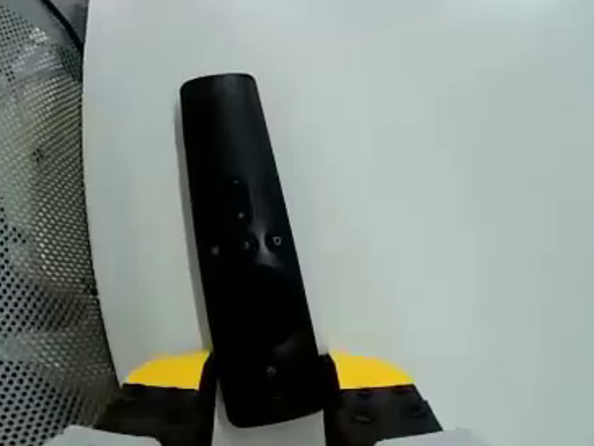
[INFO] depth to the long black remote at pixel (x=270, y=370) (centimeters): 10.9
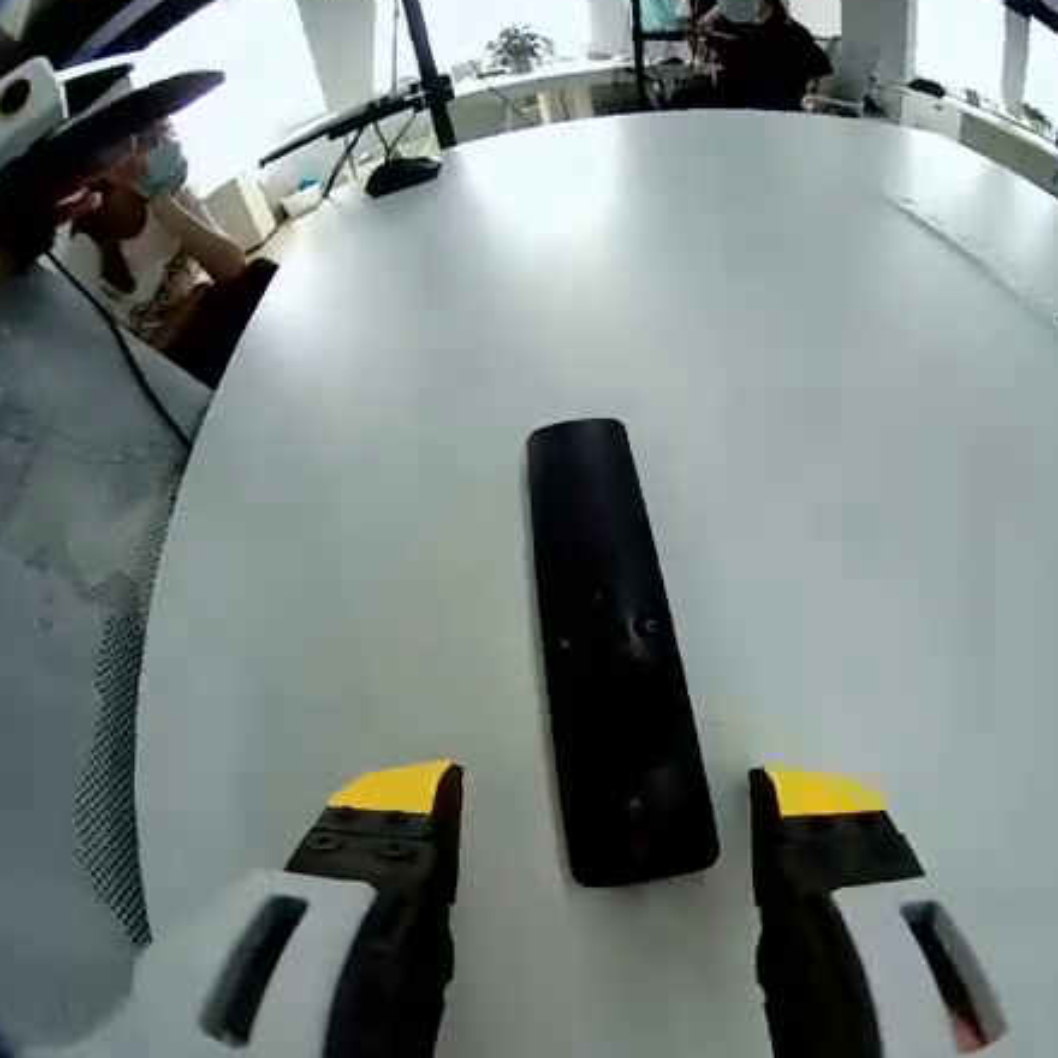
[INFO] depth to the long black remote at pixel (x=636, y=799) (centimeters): 11.3
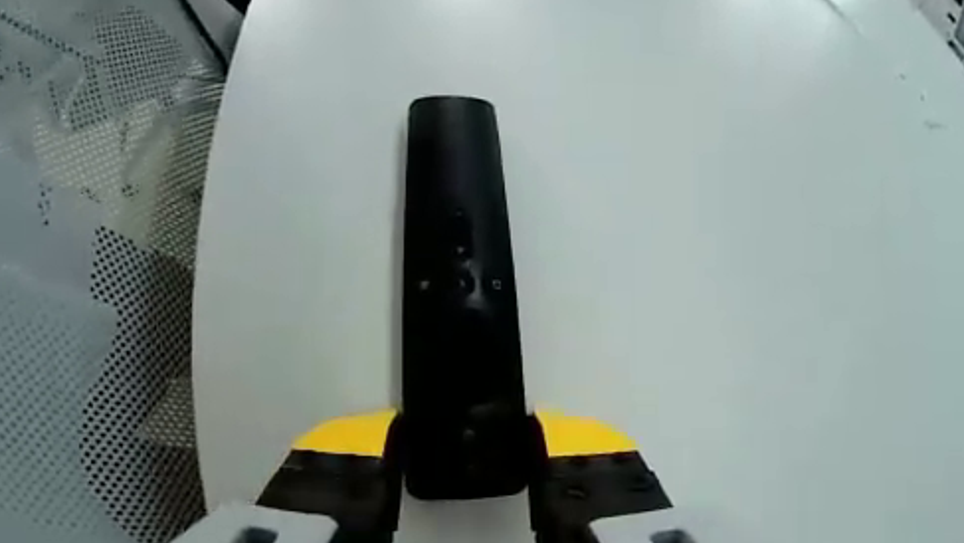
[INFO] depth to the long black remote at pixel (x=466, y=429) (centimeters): 10.9
